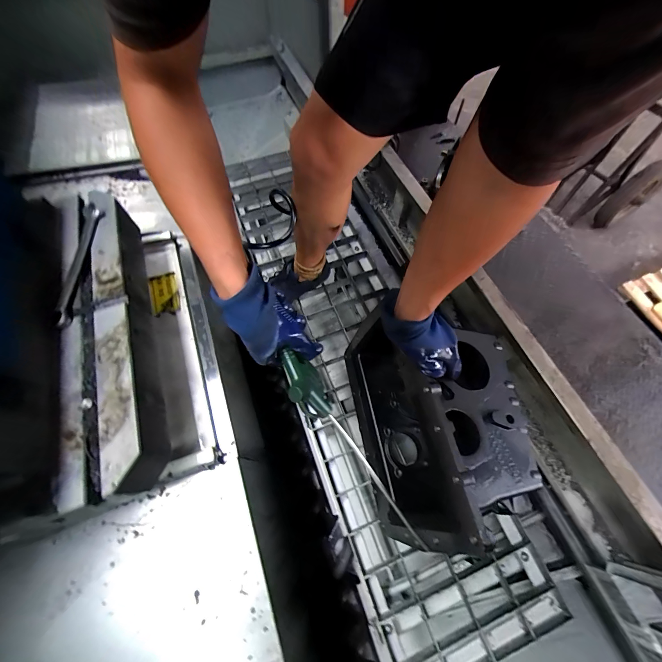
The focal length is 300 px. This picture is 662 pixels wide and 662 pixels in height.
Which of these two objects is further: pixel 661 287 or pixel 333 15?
pixel 661 287

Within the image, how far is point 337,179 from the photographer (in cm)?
41.8

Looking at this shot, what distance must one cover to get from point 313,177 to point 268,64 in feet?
4.42

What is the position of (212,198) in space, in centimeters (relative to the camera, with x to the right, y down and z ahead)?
(-12.1, -13.5, 30.7)

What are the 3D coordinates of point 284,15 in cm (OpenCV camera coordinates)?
(-15.9, -108.8, 103.7)

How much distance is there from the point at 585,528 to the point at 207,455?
2.366 feet

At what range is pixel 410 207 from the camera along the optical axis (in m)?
0.81

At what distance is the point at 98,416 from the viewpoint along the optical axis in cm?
43.8

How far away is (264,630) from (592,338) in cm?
113.7

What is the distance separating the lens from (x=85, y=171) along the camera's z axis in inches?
32.87

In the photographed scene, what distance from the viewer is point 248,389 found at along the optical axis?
100.6cm

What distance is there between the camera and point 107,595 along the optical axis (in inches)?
18.01

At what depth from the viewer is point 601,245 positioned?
1.84 metres

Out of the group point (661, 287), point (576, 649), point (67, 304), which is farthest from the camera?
point (661, 287)

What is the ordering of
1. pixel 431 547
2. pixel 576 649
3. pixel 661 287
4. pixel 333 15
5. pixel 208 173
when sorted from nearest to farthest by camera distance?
1. pixel 208 173
2. pixel 431 547
3. pixel 576 649
4. pixel 333 15
5. pixel 661 287

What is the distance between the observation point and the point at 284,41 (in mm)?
1083

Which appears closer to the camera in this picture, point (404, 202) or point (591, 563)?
point (591, 563)

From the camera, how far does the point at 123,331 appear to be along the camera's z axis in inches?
19.63

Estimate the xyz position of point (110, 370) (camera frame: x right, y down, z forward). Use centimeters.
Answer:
(-34.2, 6.2, 46.7)

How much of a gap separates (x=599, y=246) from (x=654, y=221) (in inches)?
15.63

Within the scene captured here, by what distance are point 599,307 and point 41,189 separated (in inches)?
64.11

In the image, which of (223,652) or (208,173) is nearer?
(208,173)

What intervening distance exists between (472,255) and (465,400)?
0.940ft
